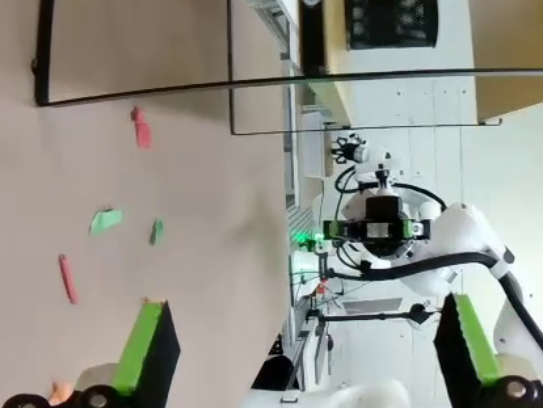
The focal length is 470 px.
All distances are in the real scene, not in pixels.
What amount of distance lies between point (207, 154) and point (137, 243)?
19.8 centimetres

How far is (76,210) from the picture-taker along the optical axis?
0.921 feet

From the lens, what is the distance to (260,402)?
0.890 m

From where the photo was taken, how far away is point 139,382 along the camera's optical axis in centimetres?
11.1

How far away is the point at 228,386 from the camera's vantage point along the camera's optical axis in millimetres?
556

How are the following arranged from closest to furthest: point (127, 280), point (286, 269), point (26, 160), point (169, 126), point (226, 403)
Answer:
point (26, 160), point (127, 280), point (169, 126), point (226, 403), point (286, 269)

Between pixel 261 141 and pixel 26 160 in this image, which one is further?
pixel 261 141

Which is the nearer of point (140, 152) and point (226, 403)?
point (140, 152)

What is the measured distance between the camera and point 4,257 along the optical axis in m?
0.213

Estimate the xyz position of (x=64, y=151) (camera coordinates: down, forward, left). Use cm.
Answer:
(-3.1, 26.9, 12.6)

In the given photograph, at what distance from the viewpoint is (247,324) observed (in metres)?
0.665

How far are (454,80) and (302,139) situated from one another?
2.320 metres

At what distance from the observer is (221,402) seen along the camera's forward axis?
1.726 ft

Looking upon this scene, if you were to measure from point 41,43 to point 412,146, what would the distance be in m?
3.961

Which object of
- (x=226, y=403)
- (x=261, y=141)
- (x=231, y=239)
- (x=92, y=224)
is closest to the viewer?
(x=92, y=224)

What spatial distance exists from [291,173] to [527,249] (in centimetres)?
277.0

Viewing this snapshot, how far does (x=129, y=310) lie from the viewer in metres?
0.338

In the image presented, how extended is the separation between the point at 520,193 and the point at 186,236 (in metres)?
3.932

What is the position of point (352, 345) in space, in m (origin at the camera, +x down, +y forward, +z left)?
(1.203, 3.844, -0.673)

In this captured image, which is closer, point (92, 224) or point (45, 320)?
point (45, 320)

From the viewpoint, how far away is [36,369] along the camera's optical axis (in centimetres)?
22.6

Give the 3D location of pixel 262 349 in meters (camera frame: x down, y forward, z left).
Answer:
(0.238, 0.749, 0.016)

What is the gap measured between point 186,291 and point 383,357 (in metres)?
3.685
